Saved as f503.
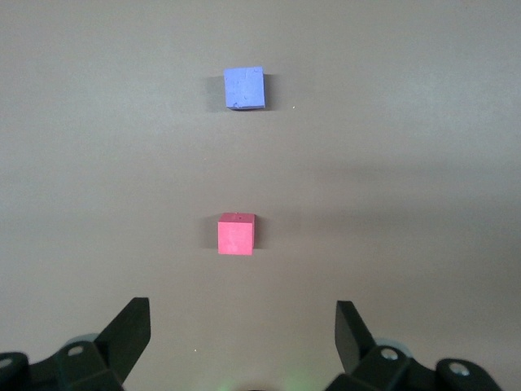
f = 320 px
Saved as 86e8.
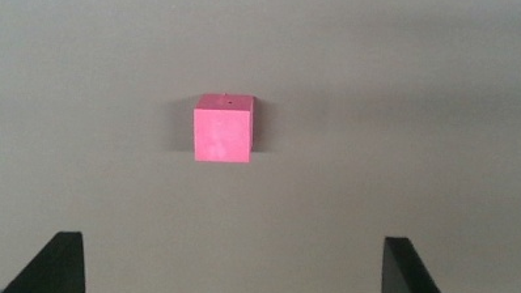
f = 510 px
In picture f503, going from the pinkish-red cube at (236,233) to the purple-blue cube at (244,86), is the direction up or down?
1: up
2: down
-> 1
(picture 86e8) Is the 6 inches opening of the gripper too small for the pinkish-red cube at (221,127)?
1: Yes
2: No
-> 2
